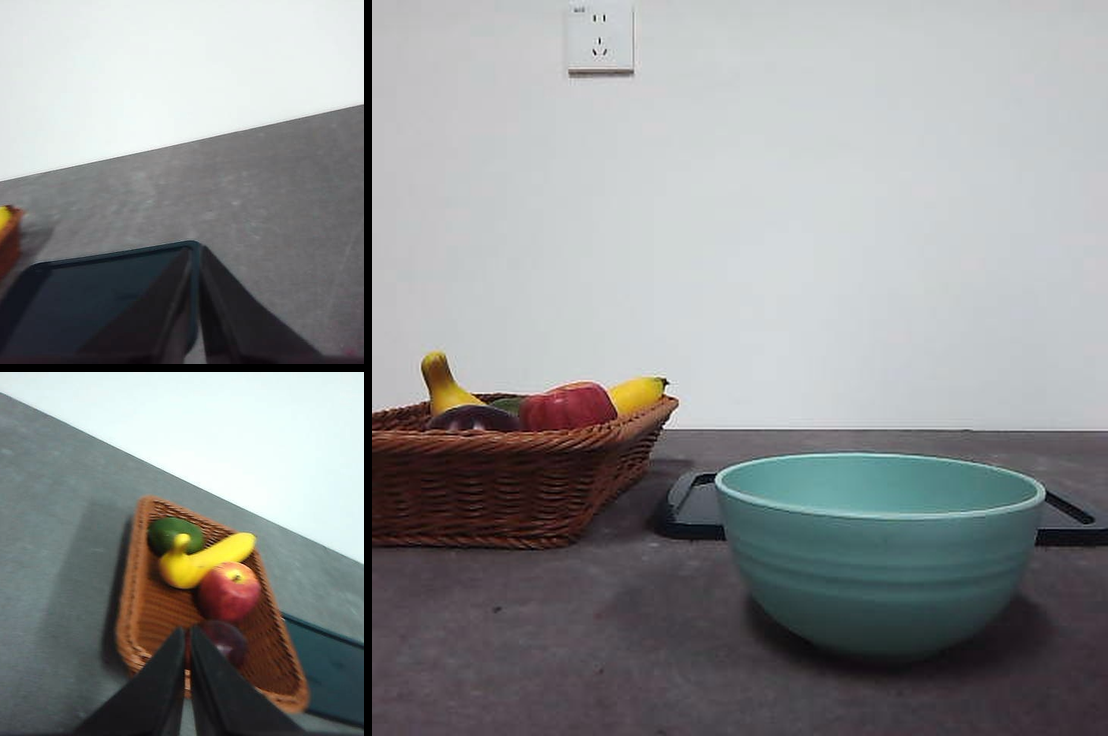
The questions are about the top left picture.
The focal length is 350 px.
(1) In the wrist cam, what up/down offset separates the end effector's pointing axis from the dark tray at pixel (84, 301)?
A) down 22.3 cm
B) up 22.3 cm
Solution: A
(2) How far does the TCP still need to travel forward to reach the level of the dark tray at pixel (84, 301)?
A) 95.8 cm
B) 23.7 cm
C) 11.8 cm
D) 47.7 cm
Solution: B
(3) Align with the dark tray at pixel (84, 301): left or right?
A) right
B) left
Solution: B
